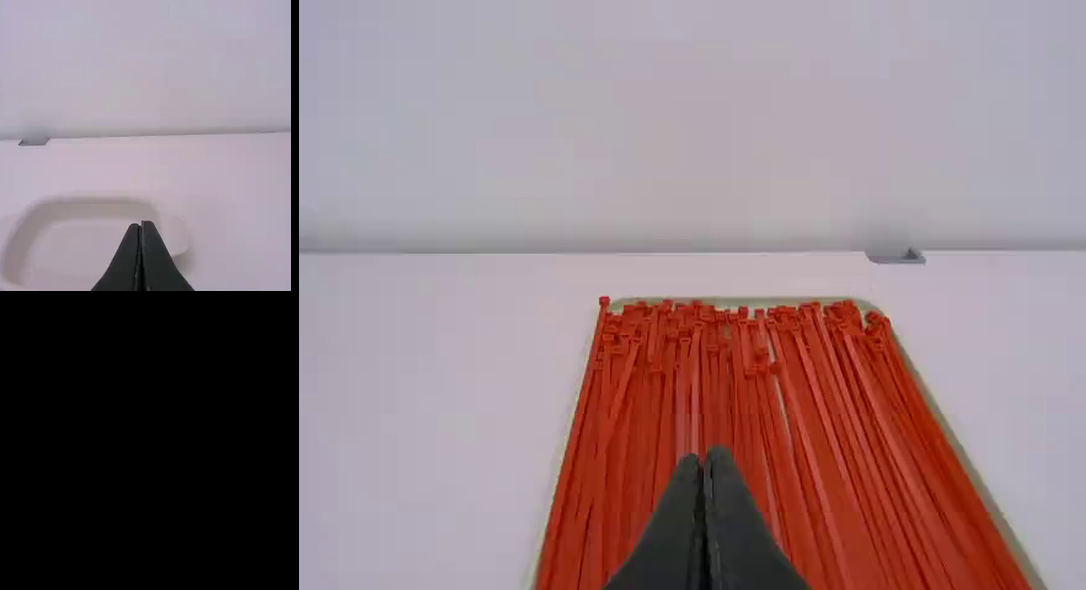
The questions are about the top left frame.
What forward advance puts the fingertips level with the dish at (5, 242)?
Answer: Approx. 0.127 m.
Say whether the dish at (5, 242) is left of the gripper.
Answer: Yes.
